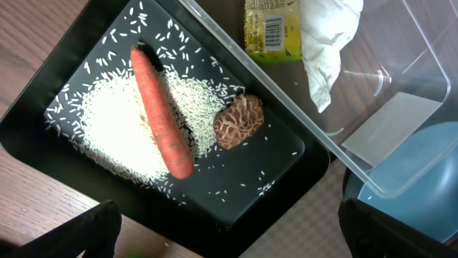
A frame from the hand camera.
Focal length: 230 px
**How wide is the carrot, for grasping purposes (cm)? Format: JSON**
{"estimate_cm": 2.3}

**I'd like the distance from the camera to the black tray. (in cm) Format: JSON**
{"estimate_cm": 30.8}

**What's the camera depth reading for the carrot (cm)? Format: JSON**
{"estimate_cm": 22.9}

